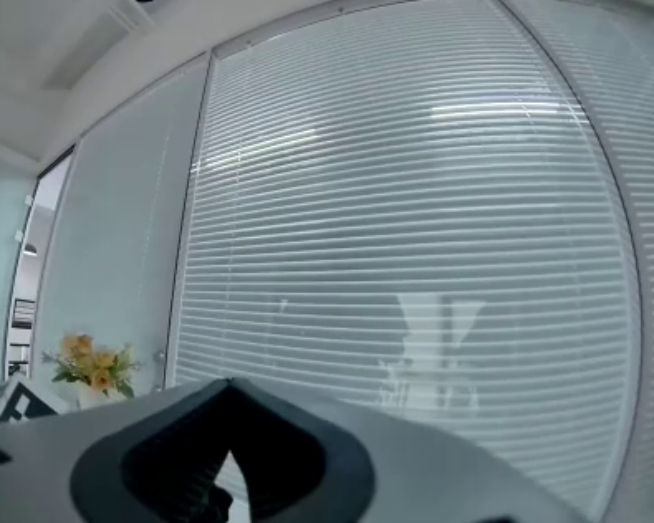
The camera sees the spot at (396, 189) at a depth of 21.1 inches.
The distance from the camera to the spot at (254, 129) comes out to 25.8 inches.
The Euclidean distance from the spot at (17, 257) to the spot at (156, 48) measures 73.8 inches.
